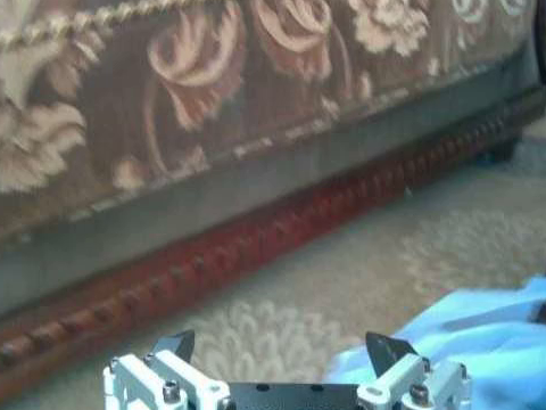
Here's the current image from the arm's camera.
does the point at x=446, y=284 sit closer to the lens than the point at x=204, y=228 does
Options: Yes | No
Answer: No
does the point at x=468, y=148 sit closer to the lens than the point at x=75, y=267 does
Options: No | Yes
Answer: No
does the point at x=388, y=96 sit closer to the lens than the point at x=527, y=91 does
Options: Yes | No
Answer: Yes
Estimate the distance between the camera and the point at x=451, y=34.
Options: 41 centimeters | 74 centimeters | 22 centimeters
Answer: 74 centimeters
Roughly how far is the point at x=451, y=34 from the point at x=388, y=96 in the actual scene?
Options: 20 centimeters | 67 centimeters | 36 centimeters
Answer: 20 centimeters
